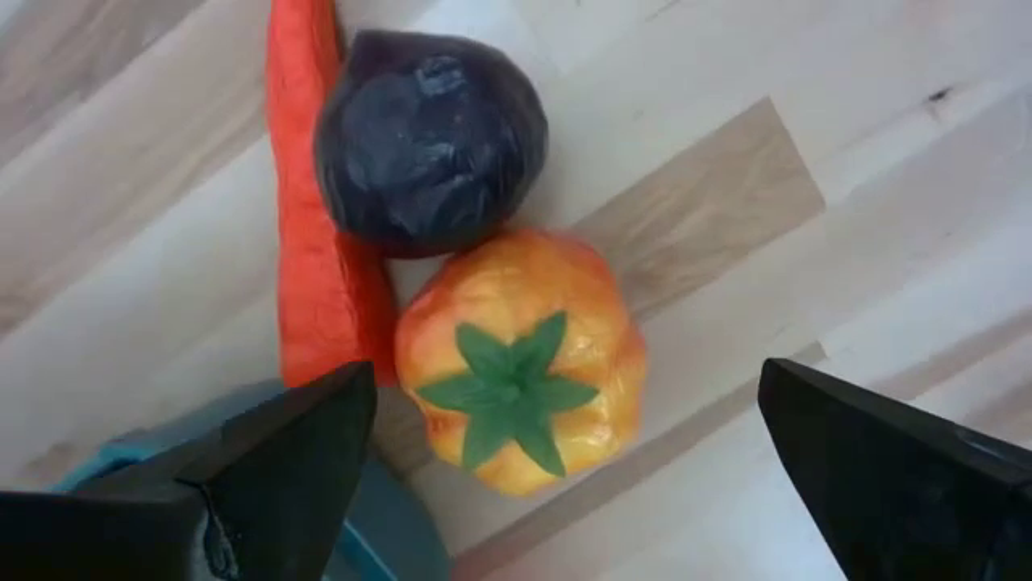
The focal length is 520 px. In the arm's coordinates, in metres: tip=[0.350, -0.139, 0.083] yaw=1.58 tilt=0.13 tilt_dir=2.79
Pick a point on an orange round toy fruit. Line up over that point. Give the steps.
Orange round toy fruit: at (521, 355)
Going straight down, the gripper lands at: (555, 345)
Offset right in the picture ≈ -0.009 m
Offset up in the picture ≈ -0.003 m
Picture right, in the arm's axes = (cos(yaw), sin(yaw)) = (cos(1.58), sin(1.58)) = (-0.009, 1.000)
Picture up, in the arm's axes = (-sin(yaw), cos(yaw)) = (-1.000, -0.009)
Move = offset right × picture right + offset up × picture up = -0.009 × (-0.009, 1.000) + (-0.003) × (-1.000, -0.009) = (0.003, -0.009) m
Goal = tip + move = (0.350, -0.139) + (0.003, -0.009) = (0.353, -0.148) m
Distance to move = √(0.003² + (-0.009)²) = 0.009 m
Lined up to begin with (within 0.02 m)? 0.009 < 0.02, so yes
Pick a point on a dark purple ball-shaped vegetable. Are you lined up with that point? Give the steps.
Dark purple ball-shaped vegetable: at (431, 131)
Going straight down, the gripper lands at: (555, 345)
Offset right in the picture ≈ -0.031 m
Offset up in the picture ≈ 0.053 m
Picture right, in the arm's axes = (cos(yaw), sin(yaw)) = (cos(1.58), sin(1.58)) = (-0.009, 1.000)
Picture up, in the arm's axes = (-sin(yaw), cos(yaw)) = (-1.000, -0.009)
Move = offset right × picture right + offset up × picture up = -0.031 × (-0.009, 1.000) + 0.053 × (-1.000, -0.009) = (-0.053, -0.031) m
Goal = tip + move = (0.350, -0.139) + (-0.053, -0.031) = (0.297, -0.170) m
Distance to move = √((-0.053)² + (-0.031)²) = 0.061 m
Lined up (within 0.02 m)? 0.061 ≥ 0.02, so no
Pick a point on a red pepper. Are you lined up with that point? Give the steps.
Red pepper: at (339, 313)
Going straight down, the gripper lands at: (555, 345)
Offset right in the picture ≈ -0.065 m
Offset up in the picture ≈ 0.001 m
Picture right, in the arm's axes = (cos(yaw), sin(yaw)) = (cos(1.58), sin(1.58)) = (-0.009, 1.000)
Picture up, in the arm's axes = (-sin(yaw), cos(yaw)) = (-1.000, -0.009)
Move = offset right × picture right + offset up × picture up = -0.065 × (-0.009, 1.000) + 0.001 × (-1.000, -0.009) = (0.000, -0.065) m
Goal = tip + move = (0.350, -0.139) + (0.000, -0.065) = (0.350, -0.204) m
Distance to move = √(0.000² + (-0.065)²) = 0.065 m
Lined up (within 0.02 m)? 0.065 ≥ 0.02, so no
